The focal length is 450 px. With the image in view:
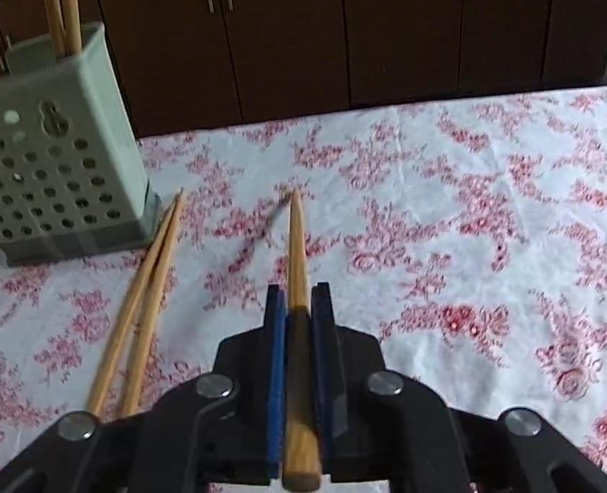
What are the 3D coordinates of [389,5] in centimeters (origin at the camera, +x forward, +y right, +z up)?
(124.3, 27.6, 75.1)

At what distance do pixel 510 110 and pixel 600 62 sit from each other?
63.80 inches

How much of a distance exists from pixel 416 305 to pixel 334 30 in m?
1.264

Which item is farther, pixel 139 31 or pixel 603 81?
pixel 603 81

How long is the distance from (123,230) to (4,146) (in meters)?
0.098

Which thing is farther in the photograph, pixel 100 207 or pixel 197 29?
pixel 197 29

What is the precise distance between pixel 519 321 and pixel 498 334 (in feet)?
0.052

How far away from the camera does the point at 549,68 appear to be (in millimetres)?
1457

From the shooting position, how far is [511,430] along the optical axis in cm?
6.9

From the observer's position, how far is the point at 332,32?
50.87 inches

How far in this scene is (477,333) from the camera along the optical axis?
22.2 cm

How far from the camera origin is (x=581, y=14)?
129.2cm

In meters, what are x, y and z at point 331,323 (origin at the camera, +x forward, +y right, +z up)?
(0.104, 0.006, -0.018)

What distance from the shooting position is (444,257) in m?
0.265

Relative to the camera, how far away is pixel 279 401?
0.084m

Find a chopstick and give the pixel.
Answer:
(295, 245)

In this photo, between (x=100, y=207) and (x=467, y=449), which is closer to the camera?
(x=467, y=449)

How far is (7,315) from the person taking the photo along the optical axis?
0.834ft
